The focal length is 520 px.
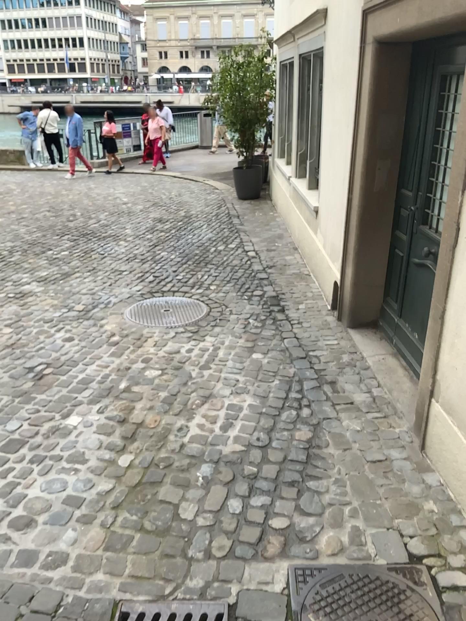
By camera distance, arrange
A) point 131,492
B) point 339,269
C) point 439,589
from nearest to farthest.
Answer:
1. point 439,589
2. point 131,492
3. point 339,269

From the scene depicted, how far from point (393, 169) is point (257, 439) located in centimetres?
211

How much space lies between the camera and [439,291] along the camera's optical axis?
8.02 feet

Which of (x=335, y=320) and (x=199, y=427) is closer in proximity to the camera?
(x=199, y=427)

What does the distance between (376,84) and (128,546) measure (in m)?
3.03

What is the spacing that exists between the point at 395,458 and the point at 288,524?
28.1 inches

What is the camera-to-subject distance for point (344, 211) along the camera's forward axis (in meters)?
3.77

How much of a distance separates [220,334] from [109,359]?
0.86m

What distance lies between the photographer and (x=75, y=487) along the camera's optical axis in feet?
7.66

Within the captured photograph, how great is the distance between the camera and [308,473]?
2.46 metres

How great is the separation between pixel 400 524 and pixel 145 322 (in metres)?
2.53

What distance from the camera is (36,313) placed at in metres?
4.30

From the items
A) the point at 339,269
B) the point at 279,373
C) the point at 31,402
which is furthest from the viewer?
the point at 339,269

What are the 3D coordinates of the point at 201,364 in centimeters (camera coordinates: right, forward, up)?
(-20, 348, -40)

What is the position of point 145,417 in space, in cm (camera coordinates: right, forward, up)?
(-48, 288, -63)

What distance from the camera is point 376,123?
11.4 ft

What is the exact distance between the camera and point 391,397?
3107 mm

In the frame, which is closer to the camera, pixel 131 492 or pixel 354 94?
pixel 131 492

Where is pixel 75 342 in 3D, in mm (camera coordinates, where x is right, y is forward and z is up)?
(-1131, 3764, -277)

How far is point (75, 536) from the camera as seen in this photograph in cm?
207

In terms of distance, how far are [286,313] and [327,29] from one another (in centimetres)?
241

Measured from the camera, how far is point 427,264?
3.22 metres

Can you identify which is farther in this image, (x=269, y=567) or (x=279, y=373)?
(x=279, y=373)
